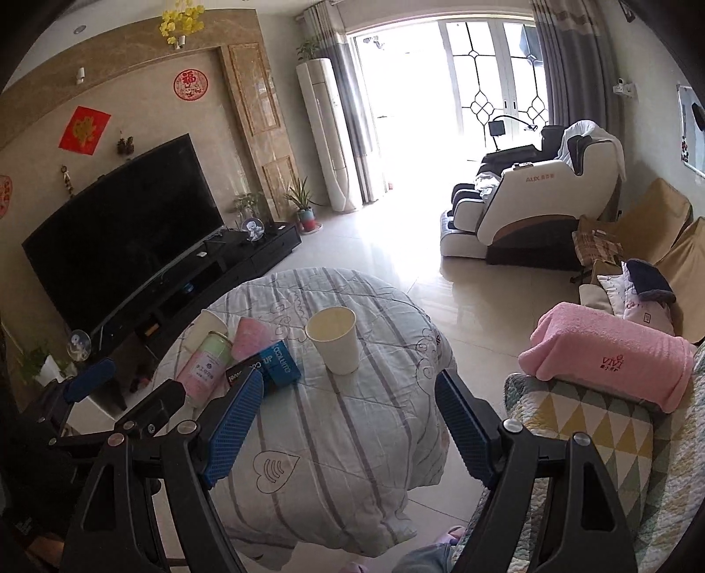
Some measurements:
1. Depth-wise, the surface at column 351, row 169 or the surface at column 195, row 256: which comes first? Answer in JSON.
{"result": "surface at column 195, row 256"}
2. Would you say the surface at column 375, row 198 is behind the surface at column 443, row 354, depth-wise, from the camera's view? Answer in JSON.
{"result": true}
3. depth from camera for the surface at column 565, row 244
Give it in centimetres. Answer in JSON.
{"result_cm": 134}
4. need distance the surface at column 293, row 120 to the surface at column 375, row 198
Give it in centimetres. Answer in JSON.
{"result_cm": 130}
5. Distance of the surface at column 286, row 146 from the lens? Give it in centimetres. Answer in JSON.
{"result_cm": 230}
